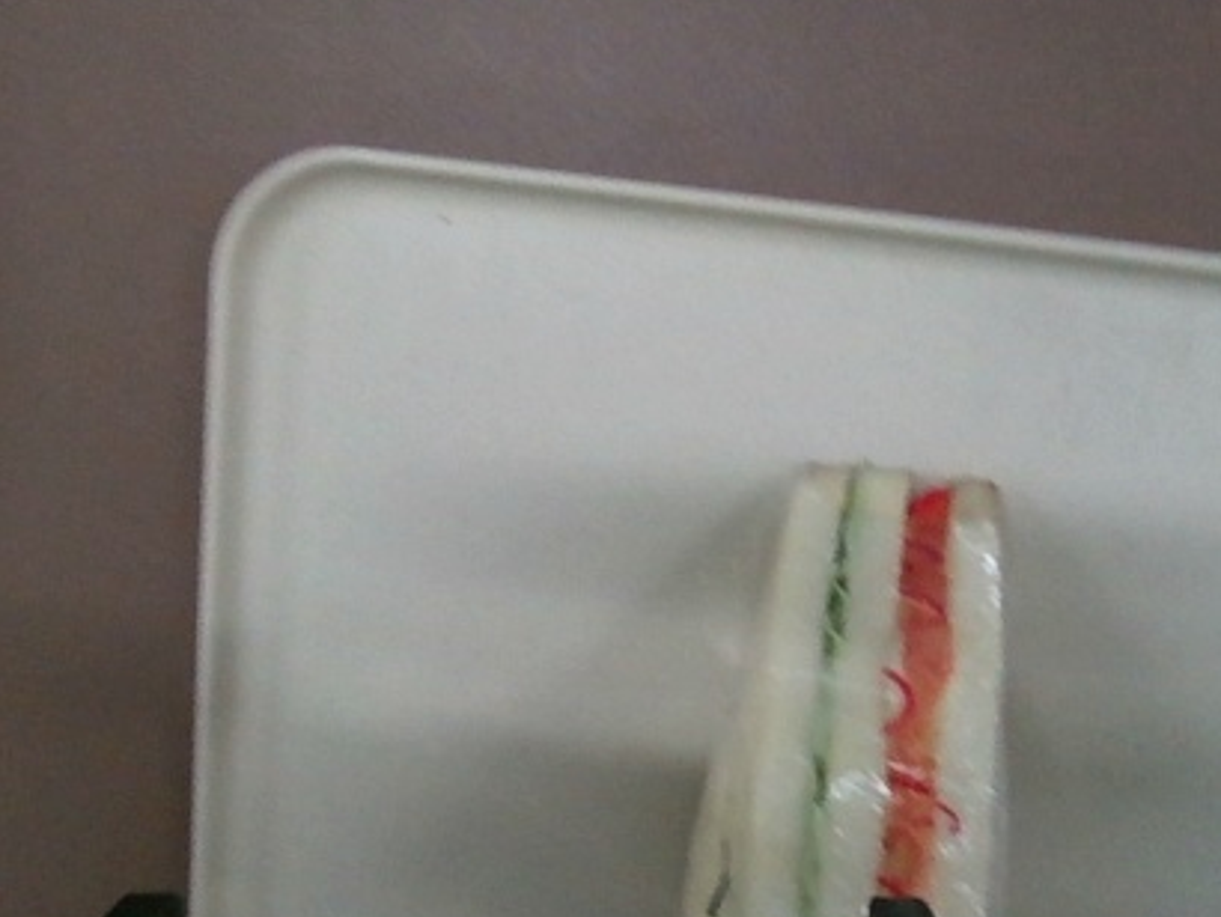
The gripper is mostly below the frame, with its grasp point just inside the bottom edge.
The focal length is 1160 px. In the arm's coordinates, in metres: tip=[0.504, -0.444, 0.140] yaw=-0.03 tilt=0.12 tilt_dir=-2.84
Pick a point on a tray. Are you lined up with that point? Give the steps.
Tray: at (516, 400)
Where the gripper would land: (631, 636)
Offset right in the picture ~ -0.028 m
Offset up in the picture ~ 0.060 m
Picture right, in the arm's axes = (cos(yaw), sin(yaw)) = (cos(-0.03), sin(-0.03)) = (1.000, -0.030)
Picture up, in the arm's axes = (-sin(yaw), cos(yaw)) = (0.030, 1.000)
Move = offset right * picture right + offset up * picture up = -0.028 * (1.000, -0.030) + 0.060 * (0.030, 1.000) = (-0.026, 0.061) m
New position = tip + move = (0.504, -0.444) + (-0.026, 0.061) = (0.478, -0.383) m
Length of the move = sqrt((-0.026)**2 + 0.061**2) = 0.066 m
Lined up (within 0.02 m)? 0.066 >= 0.02, so no
